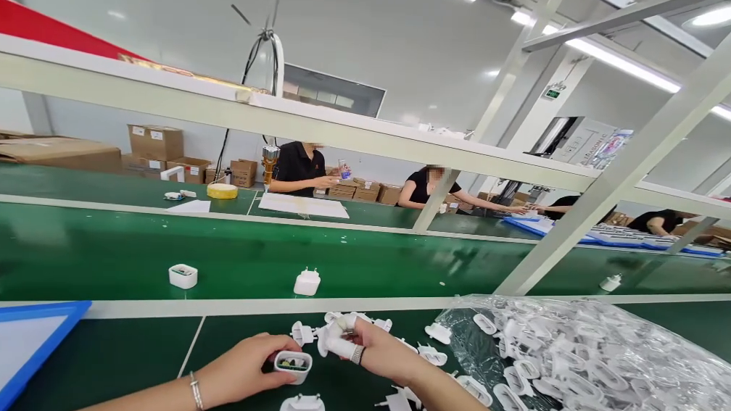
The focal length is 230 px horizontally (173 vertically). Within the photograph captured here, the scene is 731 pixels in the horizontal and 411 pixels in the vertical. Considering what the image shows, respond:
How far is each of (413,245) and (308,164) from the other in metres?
0.827

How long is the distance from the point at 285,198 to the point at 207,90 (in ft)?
2.780

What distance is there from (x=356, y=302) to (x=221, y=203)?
0.797 metres

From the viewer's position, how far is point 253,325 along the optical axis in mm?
427

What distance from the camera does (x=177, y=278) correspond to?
414mm

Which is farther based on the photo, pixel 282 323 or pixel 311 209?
pixel 311 209

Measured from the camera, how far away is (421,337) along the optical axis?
0.442 metres

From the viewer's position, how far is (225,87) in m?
0.248

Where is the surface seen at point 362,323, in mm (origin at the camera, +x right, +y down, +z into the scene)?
(-5, 210, 307)

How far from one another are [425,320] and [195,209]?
0.831 m

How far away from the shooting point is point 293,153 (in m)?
1.245

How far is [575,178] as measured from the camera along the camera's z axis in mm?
504

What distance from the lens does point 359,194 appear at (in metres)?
4.113

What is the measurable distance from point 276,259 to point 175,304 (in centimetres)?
54.9

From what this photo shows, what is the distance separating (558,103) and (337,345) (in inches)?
238.82

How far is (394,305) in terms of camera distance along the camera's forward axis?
1.547 feet

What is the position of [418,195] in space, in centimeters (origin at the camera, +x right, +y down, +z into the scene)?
(36.4, -8.7, 166.0)

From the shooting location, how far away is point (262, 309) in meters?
0.409

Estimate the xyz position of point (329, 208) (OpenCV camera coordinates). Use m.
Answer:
(-0.166, 0.019, 1.047)
